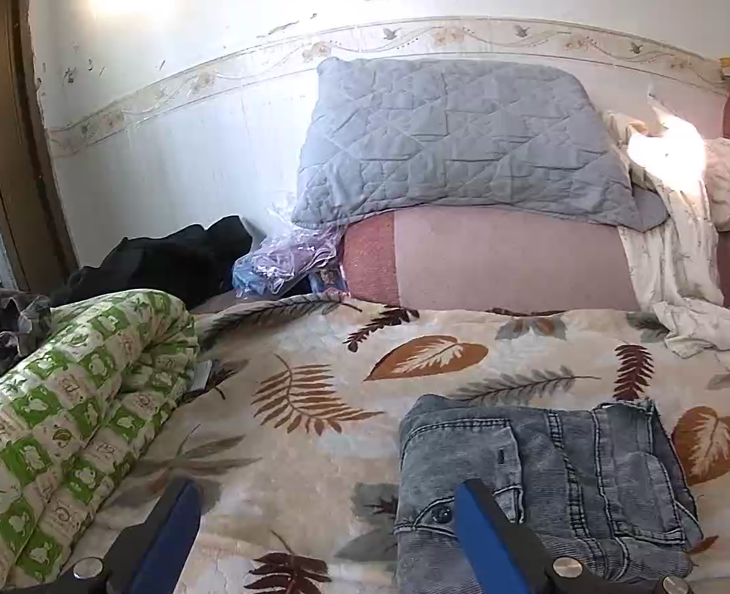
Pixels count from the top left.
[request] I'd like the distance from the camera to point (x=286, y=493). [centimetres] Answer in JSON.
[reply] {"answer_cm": 34.0}
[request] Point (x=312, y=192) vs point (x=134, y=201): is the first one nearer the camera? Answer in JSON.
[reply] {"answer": true}
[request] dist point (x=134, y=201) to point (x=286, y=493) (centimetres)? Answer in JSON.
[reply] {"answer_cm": 102.3}
